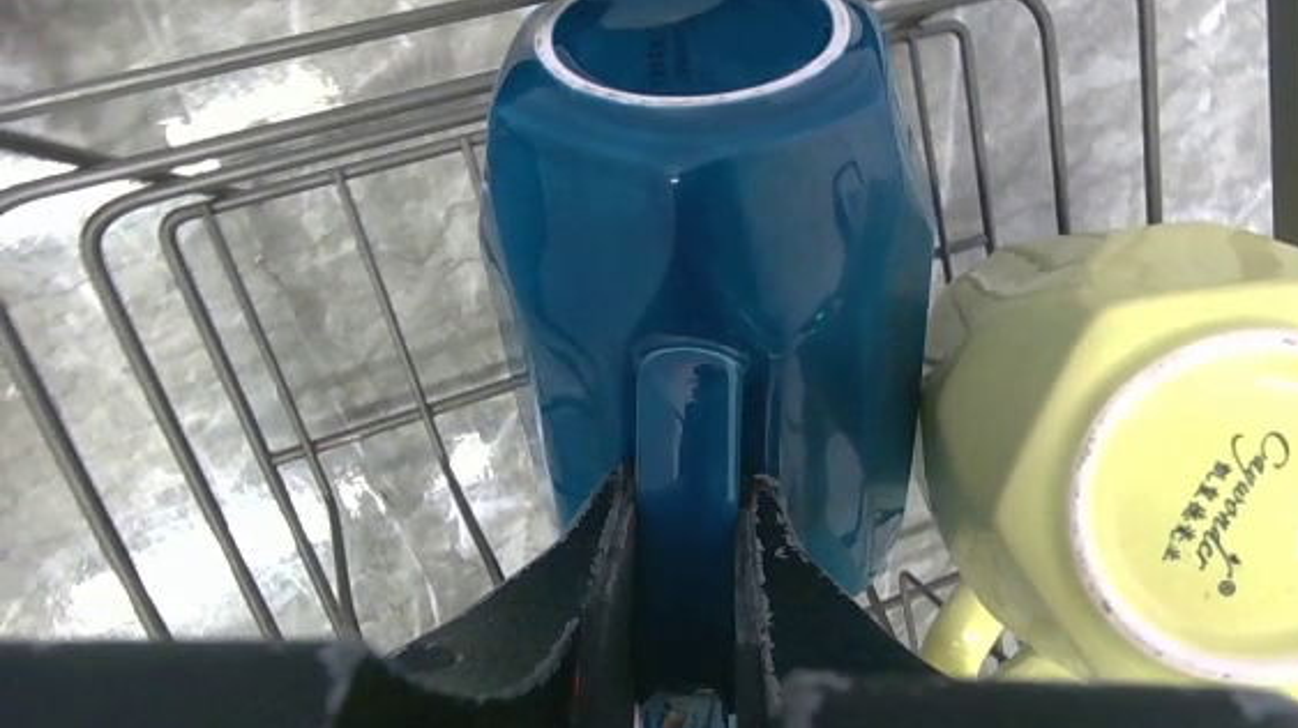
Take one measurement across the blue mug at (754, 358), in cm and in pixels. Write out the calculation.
True size: about 6.7 cm
Endpoints: (538, 417), (926, 313)
Size in pixels = sqrt((926 - 538)^2 + (417 - 313)^2) = 402 px
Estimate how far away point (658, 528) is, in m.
0.12
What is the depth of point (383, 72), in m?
0.23
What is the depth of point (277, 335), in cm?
23.8
